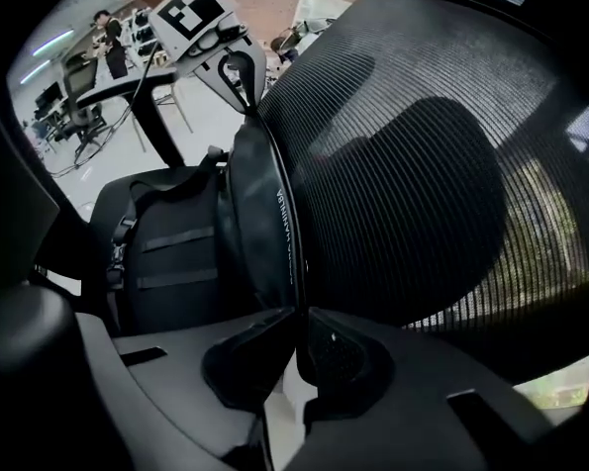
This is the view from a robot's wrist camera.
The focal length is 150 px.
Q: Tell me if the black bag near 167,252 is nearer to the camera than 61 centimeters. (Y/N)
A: Y
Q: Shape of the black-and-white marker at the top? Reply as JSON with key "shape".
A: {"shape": "square"}
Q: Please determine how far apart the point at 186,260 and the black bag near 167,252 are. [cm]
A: about 4.5 centimeters
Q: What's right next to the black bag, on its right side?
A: a black mesh chair back
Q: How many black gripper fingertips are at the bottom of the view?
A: There are two black gripper fingertips.
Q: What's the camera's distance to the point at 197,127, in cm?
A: about 112.7 centimeters
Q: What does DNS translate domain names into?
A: IP addresses
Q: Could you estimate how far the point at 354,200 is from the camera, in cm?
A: about 12.4 centimeters
